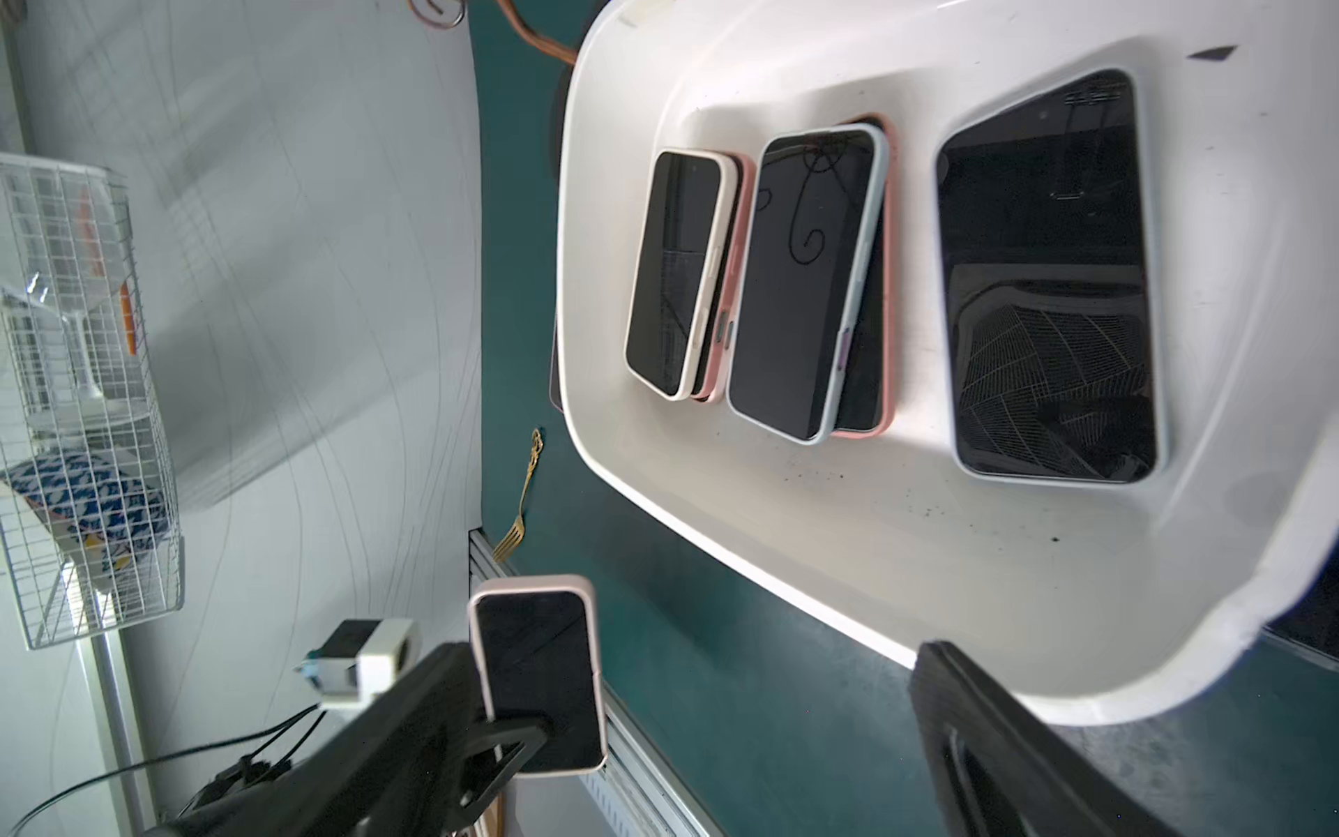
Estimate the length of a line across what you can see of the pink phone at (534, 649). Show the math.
True size ≈ 13.0 cm
Edge pixels: (528, 576), (545, 775)
Apparent size = sqrt((545 - 528)^2 + (775 - 576)^2) = 200 px
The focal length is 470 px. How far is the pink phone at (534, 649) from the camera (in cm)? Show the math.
Depth = focal length * true size / apparent size = 470 * 13.0 / 200 = 30.6 cm
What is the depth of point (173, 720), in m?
0.585
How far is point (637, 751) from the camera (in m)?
0.454
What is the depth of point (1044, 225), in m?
0.188
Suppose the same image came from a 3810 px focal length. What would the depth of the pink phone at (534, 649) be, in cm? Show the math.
Depth = focal length * true size / apparent size = 3810 * 13.0 / 200 = 247.7 cm
